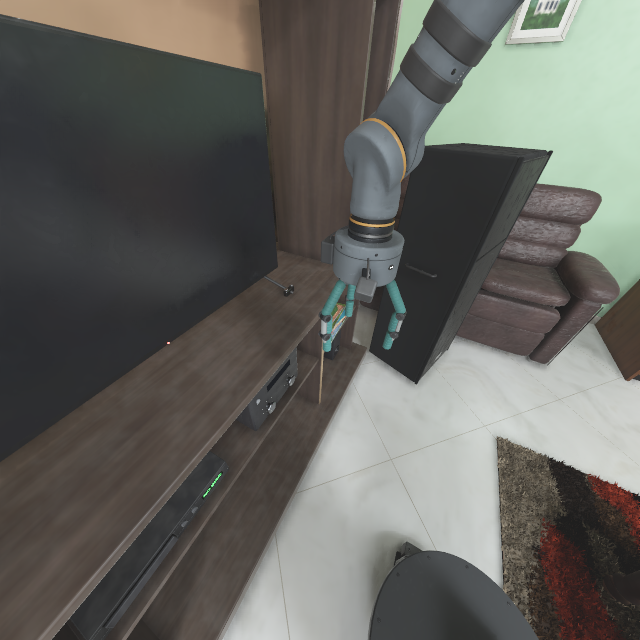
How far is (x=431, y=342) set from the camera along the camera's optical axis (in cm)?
124.7

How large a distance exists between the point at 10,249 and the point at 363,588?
1.25m

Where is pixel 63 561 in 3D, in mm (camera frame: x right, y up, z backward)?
(-346, -326, -330)

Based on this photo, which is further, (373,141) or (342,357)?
(342,357)

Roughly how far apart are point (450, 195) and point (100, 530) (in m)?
1.24

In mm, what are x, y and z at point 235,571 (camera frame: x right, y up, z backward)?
(-275, -820, -796)

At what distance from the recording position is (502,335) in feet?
5.26

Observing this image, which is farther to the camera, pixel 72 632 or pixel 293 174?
pixel 293 174

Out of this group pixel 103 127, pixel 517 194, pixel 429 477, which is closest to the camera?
pixel 103 127

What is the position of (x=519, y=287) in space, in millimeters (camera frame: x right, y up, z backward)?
(1164, 190, -1425)

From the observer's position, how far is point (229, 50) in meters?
0.72

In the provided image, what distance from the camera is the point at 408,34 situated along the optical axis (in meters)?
1.58

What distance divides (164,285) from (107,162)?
8.59 inches

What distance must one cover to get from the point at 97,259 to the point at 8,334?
5.82 inches

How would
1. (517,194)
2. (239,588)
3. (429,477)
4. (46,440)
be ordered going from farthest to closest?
(429,477) > (517,194) > (239,588) > (46,440)

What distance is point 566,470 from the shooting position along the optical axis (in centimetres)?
112.2

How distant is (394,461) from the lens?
1137mm

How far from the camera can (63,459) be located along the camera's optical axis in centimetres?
42.5

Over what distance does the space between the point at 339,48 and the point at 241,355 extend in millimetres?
838

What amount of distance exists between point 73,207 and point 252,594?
1171 mm

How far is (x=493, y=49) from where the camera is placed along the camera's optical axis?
145.5 centimetres

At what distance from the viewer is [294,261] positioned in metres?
1.03

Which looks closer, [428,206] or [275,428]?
[428,206]
